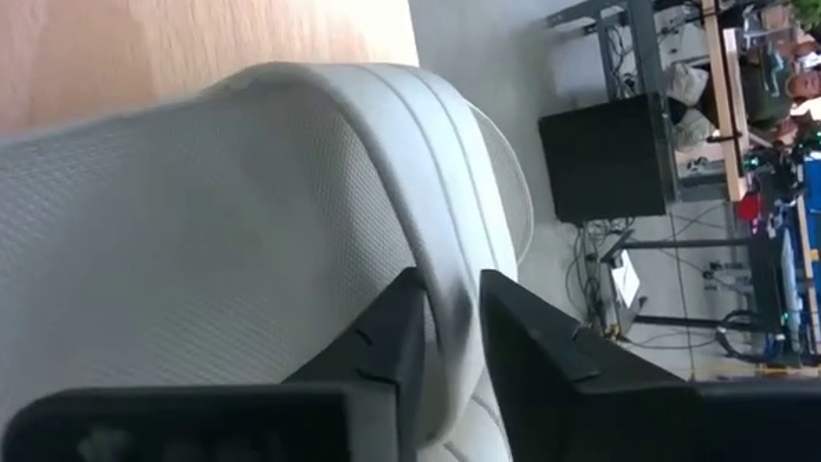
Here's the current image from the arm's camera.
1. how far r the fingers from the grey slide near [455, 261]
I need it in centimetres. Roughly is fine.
1cm from the fingertips.
